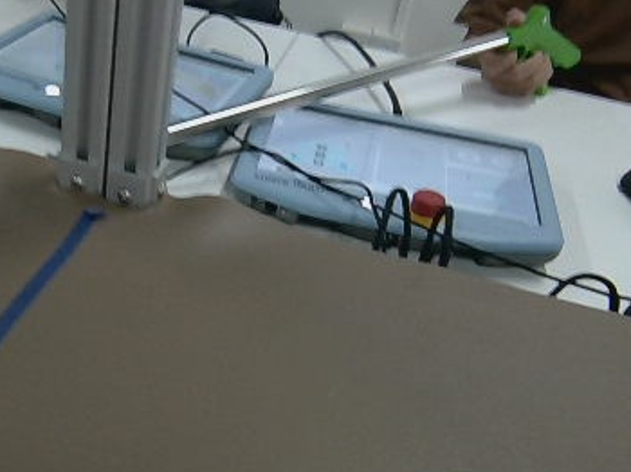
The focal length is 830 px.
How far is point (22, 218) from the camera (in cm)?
51.6
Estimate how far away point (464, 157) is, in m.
0.842
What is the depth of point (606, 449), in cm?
42.1
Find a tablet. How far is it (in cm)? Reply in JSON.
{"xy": [491, 175], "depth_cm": 81.5}
